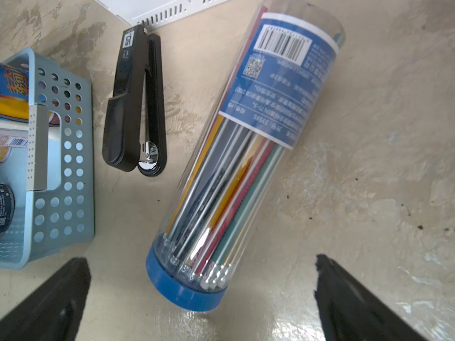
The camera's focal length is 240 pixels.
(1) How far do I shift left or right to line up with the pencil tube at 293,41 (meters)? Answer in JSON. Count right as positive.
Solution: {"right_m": 0.057}
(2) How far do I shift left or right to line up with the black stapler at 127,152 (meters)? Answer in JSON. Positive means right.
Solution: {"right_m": -0.068}
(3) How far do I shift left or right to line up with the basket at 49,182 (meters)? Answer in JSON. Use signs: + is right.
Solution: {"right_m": -0.161}
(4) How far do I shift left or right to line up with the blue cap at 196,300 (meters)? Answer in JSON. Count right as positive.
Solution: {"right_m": -0.004}
